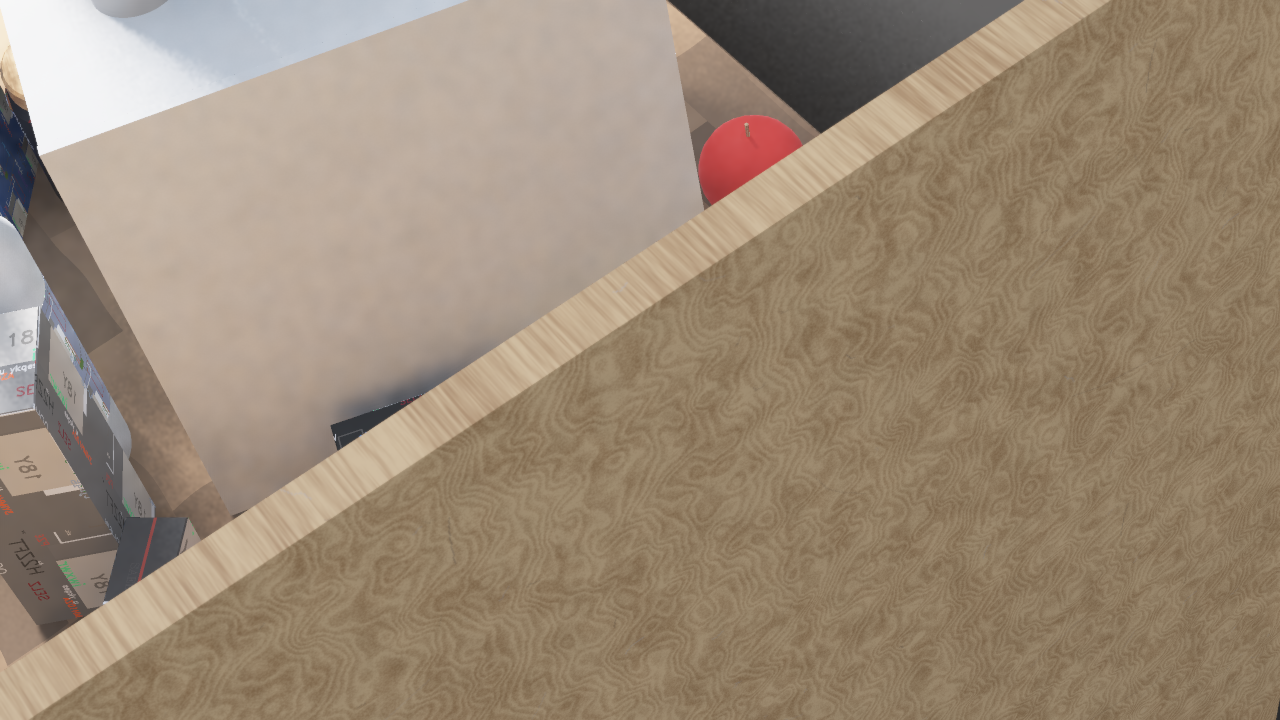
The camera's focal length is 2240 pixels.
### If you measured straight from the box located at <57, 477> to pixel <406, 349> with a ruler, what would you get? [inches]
8.1

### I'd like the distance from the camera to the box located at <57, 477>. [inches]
46.7

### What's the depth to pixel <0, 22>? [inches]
63.3

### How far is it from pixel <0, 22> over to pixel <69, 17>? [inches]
20.5

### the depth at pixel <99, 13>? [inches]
44.2

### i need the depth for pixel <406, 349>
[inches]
49.9

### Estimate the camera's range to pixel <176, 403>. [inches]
48.5

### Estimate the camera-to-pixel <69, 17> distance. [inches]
44.3

